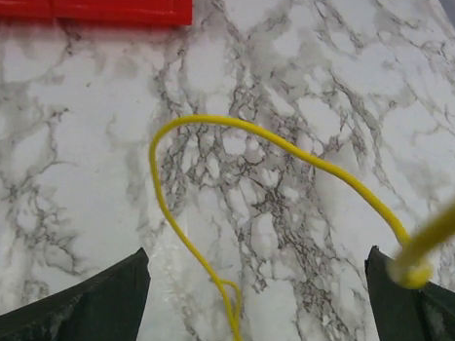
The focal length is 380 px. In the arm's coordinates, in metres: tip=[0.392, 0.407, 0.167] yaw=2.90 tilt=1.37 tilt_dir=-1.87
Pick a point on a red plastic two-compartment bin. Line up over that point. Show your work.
Red plastic two-compartment bin: at (154, 1)
Spot straight below the gripper: (208, 334)
Offset right in the picture ≈ -0.076 m
Offset up in the picture ≈ 0.285 m
Picture right, in the arm's axes = (cos(yaw), sin(yaw)) = (cos(2.90), sin(2.90)) = (-0.971, 0.239)
Picture up, in the arm's axes = (-sin(yaw), cos(yaw)) = (-0.239, -0.971)
Move = offset right × picture right + offset up × picture up = -0.076 × (-0.971, 0.239) + 0.285 × (-0.239, -0.971) = (0.006, -0.295) m
Target = tip + move = (0.392, 0.407) + (0.006, -0.295) = (0.398, 0.112) m
Length of the move = √(0.006² + (-0.295)²) = 0.295 m
Lined up already (within 0.02 m)? 0.295 ≥ 0.02, so no
